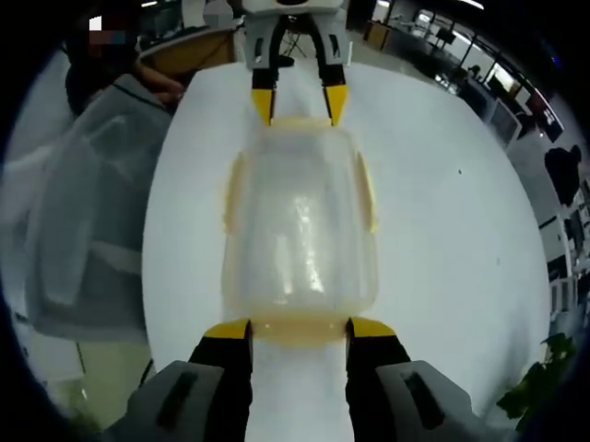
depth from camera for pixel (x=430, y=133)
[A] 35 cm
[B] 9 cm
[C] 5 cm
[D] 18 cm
[A] 35 cm
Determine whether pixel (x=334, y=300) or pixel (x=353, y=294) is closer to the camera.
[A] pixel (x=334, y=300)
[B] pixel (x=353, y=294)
[A] pixel (x=334, y=300)
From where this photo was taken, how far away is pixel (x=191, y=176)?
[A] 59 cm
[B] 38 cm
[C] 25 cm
[C] 25 cm
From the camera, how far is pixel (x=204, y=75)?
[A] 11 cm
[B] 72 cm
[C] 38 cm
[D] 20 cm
[C] 38 cm
